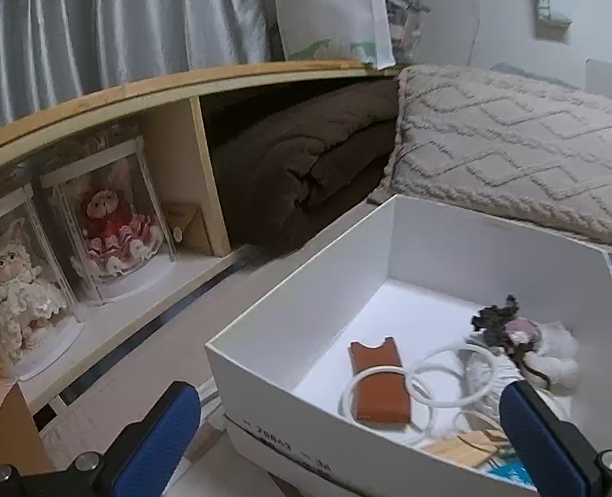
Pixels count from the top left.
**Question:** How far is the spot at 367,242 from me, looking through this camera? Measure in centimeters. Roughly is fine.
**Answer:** Estimated at 37 centimeters.

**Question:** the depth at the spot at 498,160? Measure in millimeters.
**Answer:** Approximately 638 millimeters.

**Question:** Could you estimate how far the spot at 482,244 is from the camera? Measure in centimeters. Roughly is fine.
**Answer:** It's roughly 37 centimeters from the lens.

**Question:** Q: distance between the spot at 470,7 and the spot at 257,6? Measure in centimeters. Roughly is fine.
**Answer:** Best guess: 73 centimeters.

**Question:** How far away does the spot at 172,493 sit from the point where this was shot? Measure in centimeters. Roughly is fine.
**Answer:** Somewhere near 21 centimeters.

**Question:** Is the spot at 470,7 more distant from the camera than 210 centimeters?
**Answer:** No

